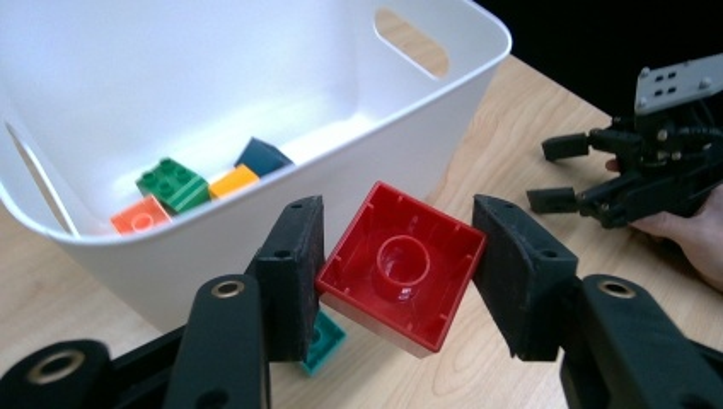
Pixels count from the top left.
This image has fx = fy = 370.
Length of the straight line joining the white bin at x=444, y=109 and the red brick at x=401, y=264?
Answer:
roughly 4.8 inches
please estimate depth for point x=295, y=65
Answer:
roughly 13.3 inches
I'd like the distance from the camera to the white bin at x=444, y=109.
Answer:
roughly 7.7 inches
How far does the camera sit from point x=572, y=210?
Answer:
roughly 12.2 inches
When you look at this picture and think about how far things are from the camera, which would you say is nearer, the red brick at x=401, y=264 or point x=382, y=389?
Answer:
the red brick at x=401, y=264
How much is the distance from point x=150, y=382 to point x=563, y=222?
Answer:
roughly 14.0 inches
